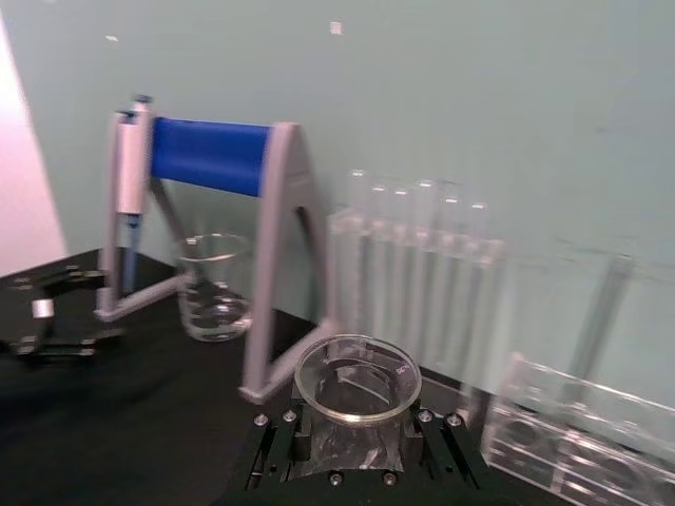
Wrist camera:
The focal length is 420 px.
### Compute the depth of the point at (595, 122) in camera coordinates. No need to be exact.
Maybe 31 cm.

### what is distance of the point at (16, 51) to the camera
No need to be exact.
The depth is 84 cm.

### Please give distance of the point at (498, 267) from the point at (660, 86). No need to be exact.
~18 cm

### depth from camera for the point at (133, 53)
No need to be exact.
Depth: 62 cm.

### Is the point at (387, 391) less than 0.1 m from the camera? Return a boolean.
False

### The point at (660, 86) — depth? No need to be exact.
It's about 28 cm away.

